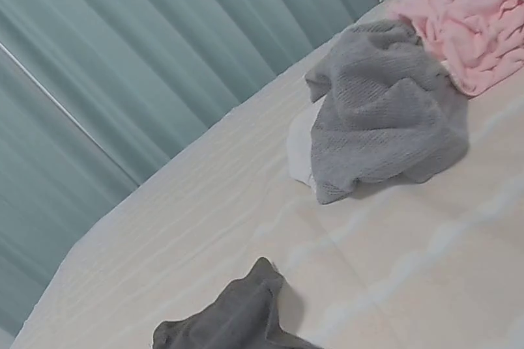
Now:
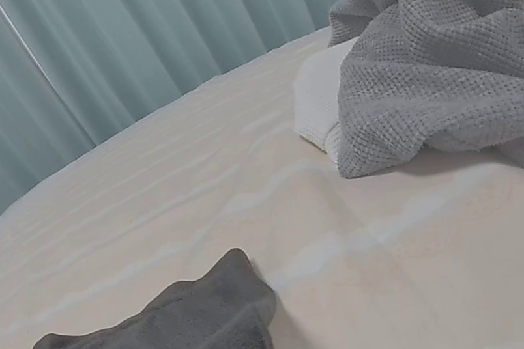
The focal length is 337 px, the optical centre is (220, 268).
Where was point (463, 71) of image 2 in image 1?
[375, 131]
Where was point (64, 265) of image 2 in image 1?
[153, 285]
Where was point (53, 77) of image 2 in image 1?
[89, 130]
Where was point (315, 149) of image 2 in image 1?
[303, 186]
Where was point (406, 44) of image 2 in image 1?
[340, 120]
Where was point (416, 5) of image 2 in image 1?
[342, 96]
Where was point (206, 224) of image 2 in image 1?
[245, 245]
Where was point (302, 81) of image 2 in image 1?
[291, 140]
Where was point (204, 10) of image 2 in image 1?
[211, 47]
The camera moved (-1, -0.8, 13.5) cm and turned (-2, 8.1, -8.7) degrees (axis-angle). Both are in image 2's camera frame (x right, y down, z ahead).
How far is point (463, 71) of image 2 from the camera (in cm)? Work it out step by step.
Match in image 1: (375, 131)
Lens distortion: too large to triangulate
Depth by eye ≈ 12.5 cm
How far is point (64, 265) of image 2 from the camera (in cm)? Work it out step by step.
Match in image 1: (153, 285)
Lens distortion: too large to triangulate
Depth by eye ≈ 28.9 cm
